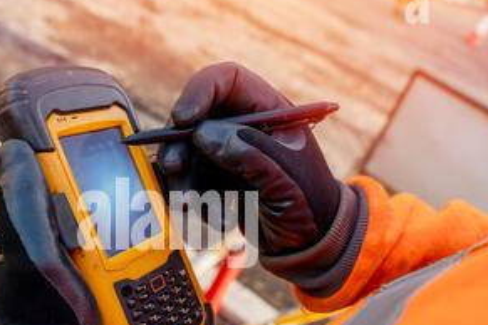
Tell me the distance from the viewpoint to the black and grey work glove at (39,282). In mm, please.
482 millimeters

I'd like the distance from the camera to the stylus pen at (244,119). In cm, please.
52.7 centimeters

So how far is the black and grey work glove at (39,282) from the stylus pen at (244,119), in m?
0.170 meters

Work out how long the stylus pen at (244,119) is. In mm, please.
145 millimeters

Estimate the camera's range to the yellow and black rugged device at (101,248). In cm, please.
51.4 centimeters

